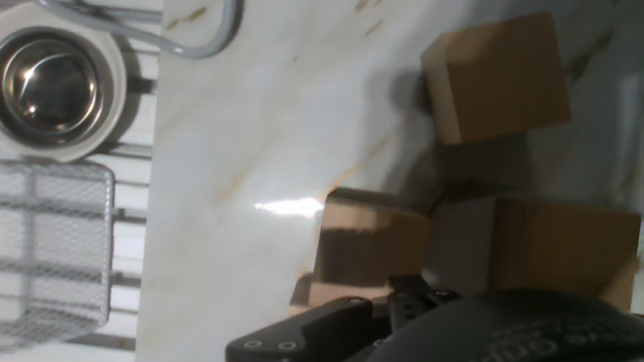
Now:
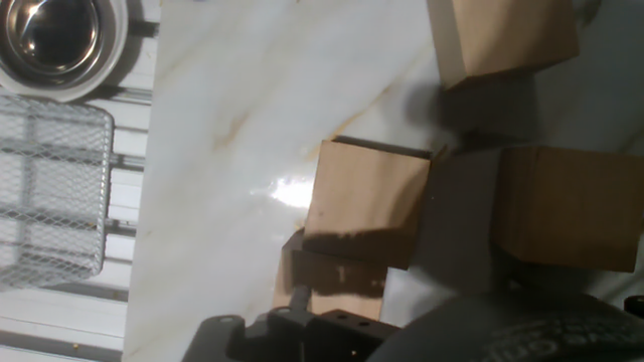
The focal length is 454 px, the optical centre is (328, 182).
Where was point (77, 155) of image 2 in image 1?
[79, 209]
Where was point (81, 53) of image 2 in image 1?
[80, 112]
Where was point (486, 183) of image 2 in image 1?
[482, 230]
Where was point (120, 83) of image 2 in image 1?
[120, 139]
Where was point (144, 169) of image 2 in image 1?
[146, 221]
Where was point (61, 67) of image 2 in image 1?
[62, 126]
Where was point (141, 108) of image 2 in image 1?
[141, 162]
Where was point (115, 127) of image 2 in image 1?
[115, 182]
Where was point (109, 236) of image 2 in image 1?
[113, 288]
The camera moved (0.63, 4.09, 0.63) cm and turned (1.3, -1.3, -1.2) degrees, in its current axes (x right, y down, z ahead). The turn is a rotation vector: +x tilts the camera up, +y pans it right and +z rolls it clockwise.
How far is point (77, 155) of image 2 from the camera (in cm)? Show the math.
Match in image 1: (79, 209)
Lens distortion: small
Without the rotation = (79, 209) rotated by (-1.3, 1.3, 1.2) degrees = (91, 214)
Disparity in y = 214 - 155 = 59 px
Pixels from centre = 214 - 182 = 32 px
Depth = (focal length * move down - pixels from centre * move ahead) / disparity = (454 * 4.09 - 32 * 0.63) / 59 = (1856.86 - 20.16) / 59 = 1836.7 / 59 = 31.1 cm
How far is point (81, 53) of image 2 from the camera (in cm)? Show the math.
Match in image 1: (80, 112)
Lens distortion: small
Without the rotation = (80, 112) rotated by (-1.3, 1.3, 1.2) degrees = (95, 118)
Disparity in y = 118 - 53 = 65 px
Pixels from centre = 118 - 182 = -64 px
Depth = (focal length * move down - pixels from centre * move ahead) / disparity = (454 * 4.09 - (-64) * 0.63) / 65 = (1856.86 - (-40.32)) / 65 = 1897.18 / 65 = 29.2 cm
